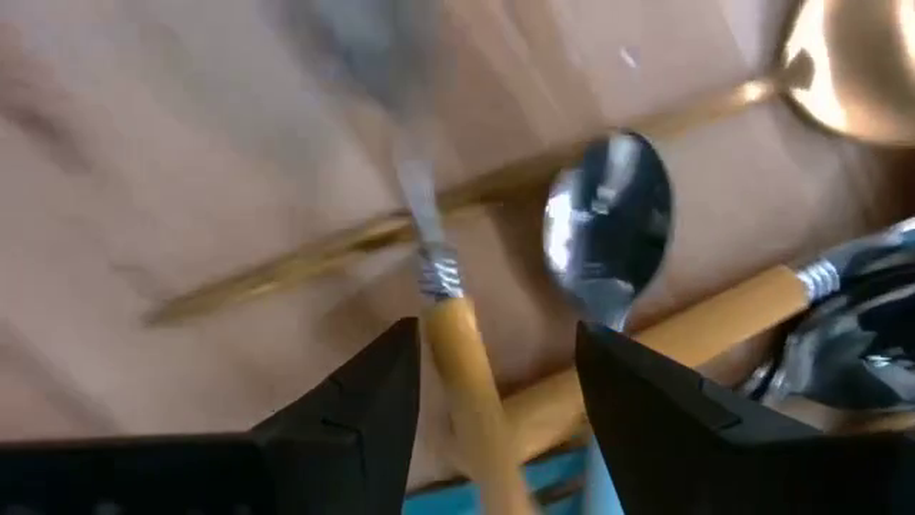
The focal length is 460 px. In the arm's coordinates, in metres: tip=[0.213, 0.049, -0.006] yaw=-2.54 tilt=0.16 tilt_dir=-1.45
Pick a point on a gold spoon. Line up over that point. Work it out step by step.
Gold spoon: pixel (844, 73)
Where the gripper would land: (506, 324)
Error right in the picture: about 0.081 m
Error up in the picture: about 0.061 m
Picture right, in the arm's axes = (cos(yaw), sin(yaw)) = (cos(-2.54), sin(-2.54)) = (-0.824, -0.566)
Picture up, in the arm's axes = (-sin(yaw), cos(yaw)) = (0.566, -0.824)
Move = error right * picture right + error up * picture up = 0.081 * (-0.824, -0.566) + 0.061 * (0.566, -0.824) = (-0.032, -0.096) m
Goal = tip + move = (0.213, 0.049) + (-0.032, -0.096) = (0.181, -0.047) m
Distance to move = sqrt((-0.032)^2 + (-0.096)^2) = 0.101 m
Lined up before the move (within 0.02 m)? 0.101 >= 0.02, so no
